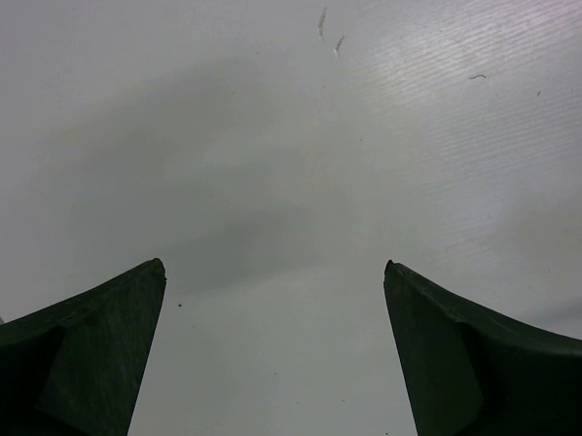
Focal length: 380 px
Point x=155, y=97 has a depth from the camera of 27 cm.
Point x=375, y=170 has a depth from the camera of 27 cm.
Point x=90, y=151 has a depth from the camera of 28 cm.
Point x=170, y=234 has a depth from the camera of 30 cm.
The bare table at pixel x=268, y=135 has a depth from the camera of 27 cm.
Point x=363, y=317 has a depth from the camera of 31 cm.
